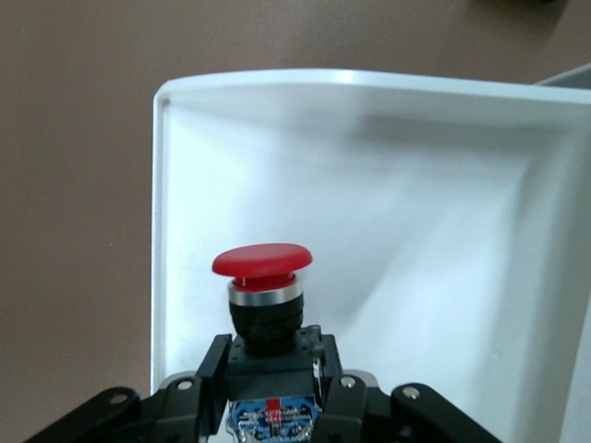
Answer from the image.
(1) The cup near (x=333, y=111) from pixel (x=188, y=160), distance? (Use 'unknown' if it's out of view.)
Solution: unknown
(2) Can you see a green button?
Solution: no
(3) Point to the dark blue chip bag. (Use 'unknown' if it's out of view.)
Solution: unknown
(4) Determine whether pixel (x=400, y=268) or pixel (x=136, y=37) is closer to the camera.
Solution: Pixel (x=400, y=268) is nearer the lens.
